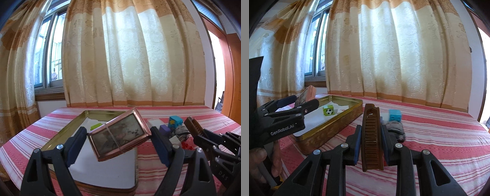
How far is the blue cube at pixel (x=394, y=115) to the case at pixel (x=309, y=92) in inches? A rough figure will do.
Answer: 8 inches.
camera to the red-striped cloth at pixel (x=437, y=143) distance pls
Give it in inches. A rough figure will do.
Answer: 7 inches.
The brown comb at pixel (x=372, y=138) or the blue cube at pixel (x=394, y=115), farther from camera?
Answer: The blue cube.
Report the depth value at the green cube at pixel (x=328, y=110). Give it in inches. A rough figure will do.
Answer: 13 inches.
